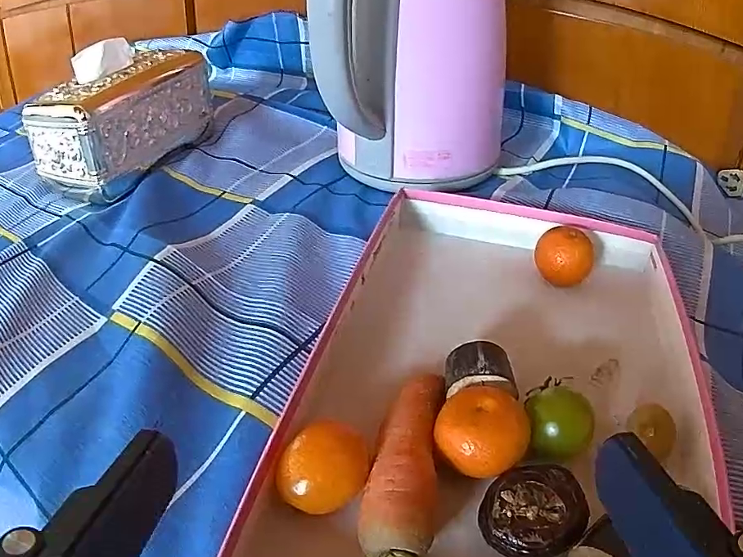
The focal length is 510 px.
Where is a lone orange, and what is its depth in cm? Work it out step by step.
Location: (563, 253)
Opposite edges: (554, 287), (575, 225)
Apparent size = sqrt((575 - 554)^2 + (287 - 225)^2) = 65 px
True size: about 4.0 cm
Depth = focal length * true size / apparent size = 510 * 4.0 / 65 = 31.4 cm
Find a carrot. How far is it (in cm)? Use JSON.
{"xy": [403, 473], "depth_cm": 17.5}
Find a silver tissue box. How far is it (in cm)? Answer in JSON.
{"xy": [119, 125], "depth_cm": 37.1}
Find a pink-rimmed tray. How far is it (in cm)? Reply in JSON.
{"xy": [472, 289], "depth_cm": 30.1}
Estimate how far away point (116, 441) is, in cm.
20.3
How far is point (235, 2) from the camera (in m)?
0.613
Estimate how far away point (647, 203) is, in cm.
36.5
